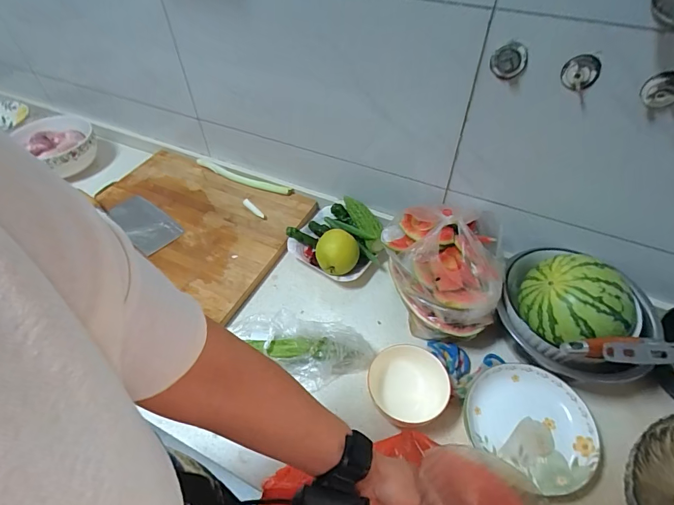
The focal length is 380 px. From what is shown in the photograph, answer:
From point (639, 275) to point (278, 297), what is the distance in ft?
2.124

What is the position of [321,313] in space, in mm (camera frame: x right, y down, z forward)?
(-28, 115, 721)

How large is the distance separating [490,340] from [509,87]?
0.417 metres

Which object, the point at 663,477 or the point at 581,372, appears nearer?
the point at 663,477

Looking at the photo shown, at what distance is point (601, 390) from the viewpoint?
0.605 m

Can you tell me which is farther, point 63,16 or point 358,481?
point 63,16

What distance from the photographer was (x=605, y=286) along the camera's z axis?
53.7 cm

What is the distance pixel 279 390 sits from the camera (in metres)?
0.364

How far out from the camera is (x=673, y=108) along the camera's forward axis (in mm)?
476

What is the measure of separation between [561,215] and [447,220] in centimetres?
25.8

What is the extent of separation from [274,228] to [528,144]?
51.0 cm

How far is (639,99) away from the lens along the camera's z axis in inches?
19.09

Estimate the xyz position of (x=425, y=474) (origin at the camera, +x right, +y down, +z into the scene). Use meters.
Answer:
(0.105, 0.262, 0.452)

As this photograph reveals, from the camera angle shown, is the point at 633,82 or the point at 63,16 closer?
the point at 633,82

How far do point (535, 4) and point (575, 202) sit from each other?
336mm

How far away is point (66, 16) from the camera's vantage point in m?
0.861

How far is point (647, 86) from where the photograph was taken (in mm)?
464

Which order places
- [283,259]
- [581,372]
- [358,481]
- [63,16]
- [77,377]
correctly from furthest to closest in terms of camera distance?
[63,16] > [283,259] > [581,372] > [358,481] > [77,377]

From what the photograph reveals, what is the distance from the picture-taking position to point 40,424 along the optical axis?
15.8cm

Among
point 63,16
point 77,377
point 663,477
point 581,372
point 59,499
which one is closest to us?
point 59,499

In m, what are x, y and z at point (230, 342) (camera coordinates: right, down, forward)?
(-0.097, 0.082, 0.347)

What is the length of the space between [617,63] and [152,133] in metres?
0.963

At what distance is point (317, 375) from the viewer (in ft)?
2.057
